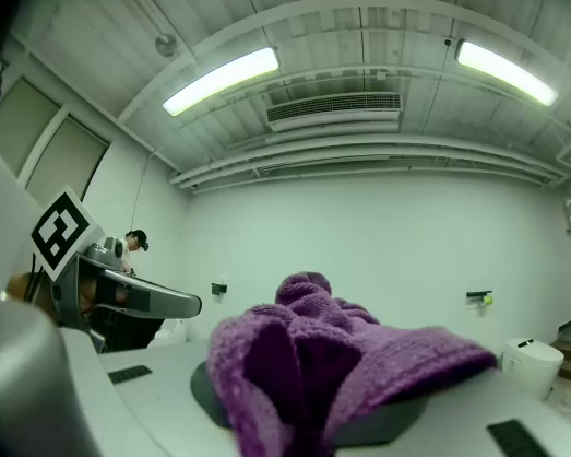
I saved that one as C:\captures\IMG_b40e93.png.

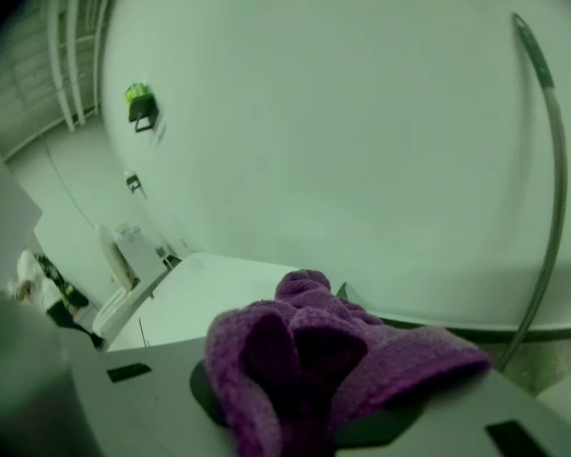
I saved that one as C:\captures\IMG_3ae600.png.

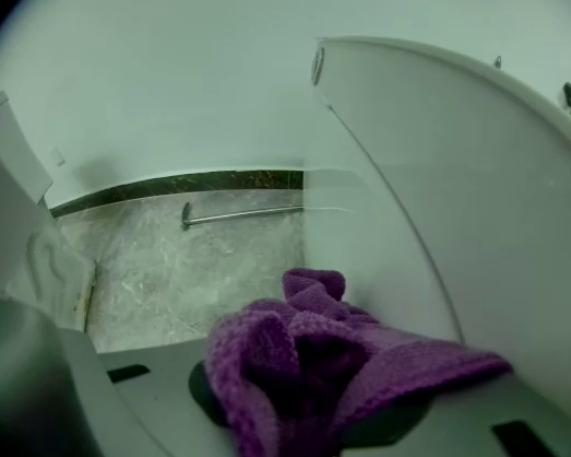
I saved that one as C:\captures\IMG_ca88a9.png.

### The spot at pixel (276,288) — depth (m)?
~0.48 metres

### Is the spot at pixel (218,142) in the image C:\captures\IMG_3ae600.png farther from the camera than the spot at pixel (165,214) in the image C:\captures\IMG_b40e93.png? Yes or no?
no

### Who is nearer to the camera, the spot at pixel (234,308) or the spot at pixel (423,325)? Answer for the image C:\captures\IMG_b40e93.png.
the spot at pixel (423,325)

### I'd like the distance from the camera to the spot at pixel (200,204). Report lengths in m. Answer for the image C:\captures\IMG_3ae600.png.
~0.75 metres

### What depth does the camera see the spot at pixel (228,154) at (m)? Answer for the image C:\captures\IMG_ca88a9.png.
~0.59 metres

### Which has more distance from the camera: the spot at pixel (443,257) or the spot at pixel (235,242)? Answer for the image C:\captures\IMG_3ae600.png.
the spot at pixel (235,242)

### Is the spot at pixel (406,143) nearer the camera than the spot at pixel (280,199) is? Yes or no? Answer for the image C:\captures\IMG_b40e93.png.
yes

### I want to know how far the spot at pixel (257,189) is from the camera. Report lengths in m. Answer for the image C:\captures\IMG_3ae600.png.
~0.48 metres

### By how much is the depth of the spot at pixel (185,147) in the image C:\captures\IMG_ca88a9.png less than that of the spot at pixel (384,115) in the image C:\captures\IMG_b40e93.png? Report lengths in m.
0.72 metres

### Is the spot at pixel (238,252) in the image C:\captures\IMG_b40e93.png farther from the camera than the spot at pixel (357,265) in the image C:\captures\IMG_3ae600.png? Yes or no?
yes

